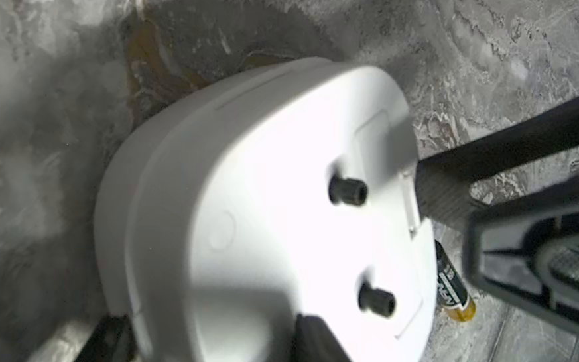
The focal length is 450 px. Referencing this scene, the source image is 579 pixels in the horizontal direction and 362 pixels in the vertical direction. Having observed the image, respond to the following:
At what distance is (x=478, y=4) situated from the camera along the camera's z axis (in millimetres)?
258

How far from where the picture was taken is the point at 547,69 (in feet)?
1.169

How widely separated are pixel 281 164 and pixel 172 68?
43 mm

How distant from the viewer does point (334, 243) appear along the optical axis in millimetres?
106

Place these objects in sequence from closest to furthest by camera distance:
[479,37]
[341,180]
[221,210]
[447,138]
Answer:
1. [221,210]
2. [341,180]
3. [447,138]
4. [479,37]

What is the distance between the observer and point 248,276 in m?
0.088

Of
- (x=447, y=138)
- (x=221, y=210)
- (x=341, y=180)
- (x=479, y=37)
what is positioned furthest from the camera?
(x=479, y=37)

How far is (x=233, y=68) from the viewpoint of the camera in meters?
0.128

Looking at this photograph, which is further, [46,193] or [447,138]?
[447,138]

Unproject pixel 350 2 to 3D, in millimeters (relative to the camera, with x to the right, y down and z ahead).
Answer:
(23, -64, 168)

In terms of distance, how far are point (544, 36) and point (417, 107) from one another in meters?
0.198

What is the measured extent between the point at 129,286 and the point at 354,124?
6.0cm

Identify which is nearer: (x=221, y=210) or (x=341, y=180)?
(x=221, y=210)

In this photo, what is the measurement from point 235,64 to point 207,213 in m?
0.061

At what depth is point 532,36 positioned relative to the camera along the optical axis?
12.95 inches

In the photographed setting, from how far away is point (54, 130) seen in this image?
91mm

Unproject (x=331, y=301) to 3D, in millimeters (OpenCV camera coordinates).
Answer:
(8, 24, 108)

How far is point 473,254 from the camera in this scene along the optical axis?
0.391 feet

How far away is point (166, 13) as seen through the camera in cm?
10.8

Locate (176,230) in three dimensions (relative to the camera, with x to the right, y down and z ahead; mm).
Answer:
(-20, 8, 79)

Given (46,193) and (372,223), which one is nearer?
(46,193)

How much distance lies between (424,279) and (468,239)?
0.025 meters

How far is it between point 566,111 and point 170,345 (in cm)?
12.6
